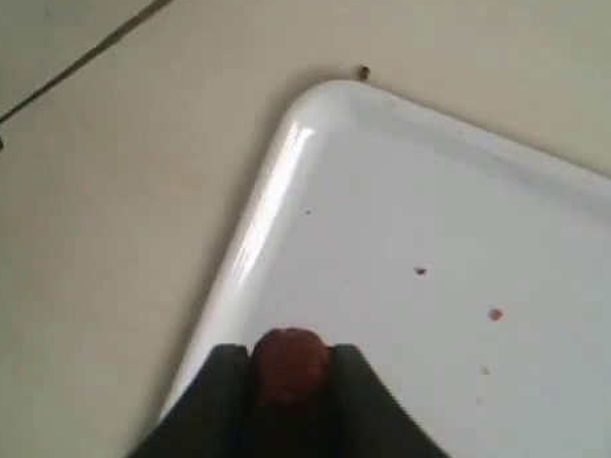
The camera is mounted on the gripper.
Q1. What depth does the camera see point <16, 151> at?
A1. ~40.2 cm

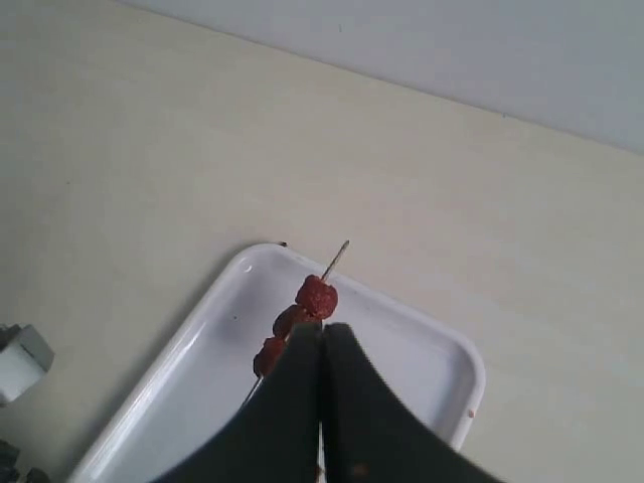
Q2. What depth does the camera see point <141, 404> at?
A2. ~32.9 cm

